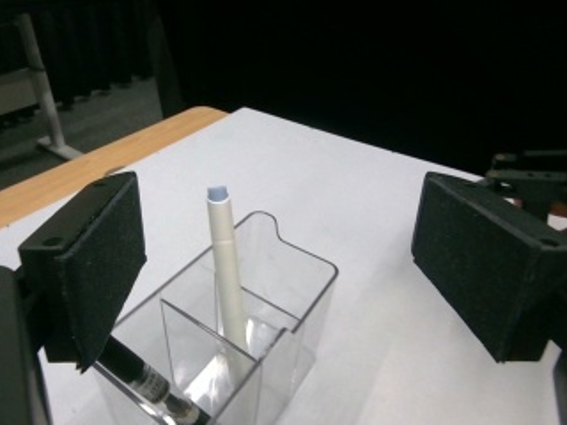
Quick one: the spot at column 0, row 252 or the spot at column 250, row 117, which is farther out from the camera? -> spot at column 250, row 117
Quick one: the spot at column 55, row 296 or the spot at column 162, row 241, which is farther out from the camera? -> spot at column 162, row 241
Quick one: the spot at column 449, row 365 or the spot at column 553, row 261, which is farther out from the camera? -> spot at column 449, row 365
